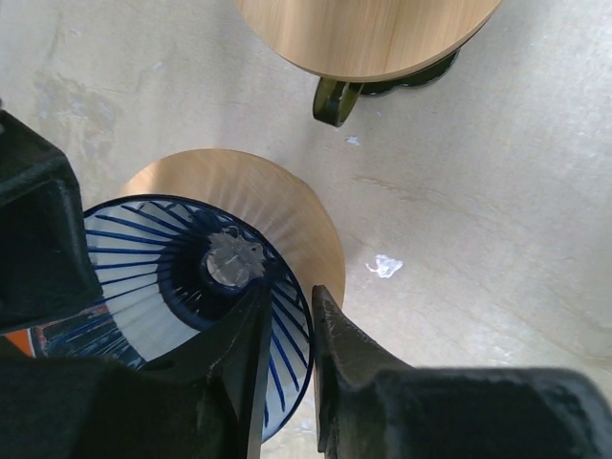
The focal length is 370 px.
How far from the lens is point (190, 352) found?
0.08 meters

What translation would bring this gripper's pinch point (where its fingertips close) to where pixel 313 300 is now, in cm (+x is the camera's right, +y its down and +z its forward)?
(0.9, -0.1, -1.6)

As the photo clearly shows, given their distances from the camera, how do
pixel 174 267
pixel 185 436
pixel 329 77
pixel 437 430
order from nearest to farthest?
pixel 437 430, pixel 185 436, pixel 329 77, pixel 174 267

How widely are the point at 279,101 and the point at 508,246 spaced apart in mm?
173

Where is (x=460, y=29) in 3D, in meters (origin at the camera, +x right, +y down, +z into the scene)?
(0.053, -0.072, 0.130)

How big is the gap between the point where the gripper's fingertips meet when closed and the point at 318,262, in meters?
0.02

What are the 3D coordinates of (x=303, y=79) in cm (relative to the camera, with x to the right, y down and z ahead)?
(-0.5, -9.9, 24.0)

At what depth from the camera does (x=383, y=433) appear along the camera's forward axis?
36 millimetres

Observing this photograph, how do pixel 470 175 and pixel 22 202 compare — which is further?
pixel 470 175

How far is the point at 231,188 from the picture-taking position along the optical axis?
152 mm

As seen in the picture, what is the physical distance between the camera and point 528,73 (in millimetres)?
208

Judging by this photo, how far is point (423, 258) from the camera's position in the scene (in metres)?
0.24

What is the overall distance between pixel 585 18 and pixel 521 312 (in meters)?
0.17

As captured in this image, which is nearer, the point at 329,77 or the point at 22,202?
the point at 22,202

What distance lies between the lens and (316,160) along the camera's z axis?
248 millimetres

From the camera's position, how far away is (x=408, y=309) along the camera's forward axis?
9.91 inches

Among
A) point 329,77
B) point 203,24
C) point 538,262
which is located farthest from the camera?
point 203,24

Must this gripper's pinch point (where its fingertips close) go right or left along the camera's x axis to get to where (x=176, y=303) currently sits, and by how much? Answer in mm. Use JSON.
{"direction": "left", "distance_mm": 55}

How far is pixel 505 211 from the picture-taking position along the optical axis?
225mm

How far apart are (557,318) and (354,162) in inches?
6.34

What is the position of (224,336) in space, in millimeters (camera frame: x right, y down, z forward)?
(-21, 25, 91)

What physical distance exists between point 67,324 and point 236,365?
96 millimetres

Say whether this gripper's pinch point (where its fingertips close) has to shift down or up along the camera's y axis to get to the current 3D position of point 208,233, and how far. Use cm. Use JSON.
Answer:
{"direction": "up", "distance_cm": 2.4}

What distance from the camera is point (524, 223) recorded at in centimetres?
22.4

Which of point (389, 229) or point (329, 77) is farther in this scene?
point (389, 229)

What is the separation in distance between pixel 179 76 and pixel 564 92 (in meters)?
0.24
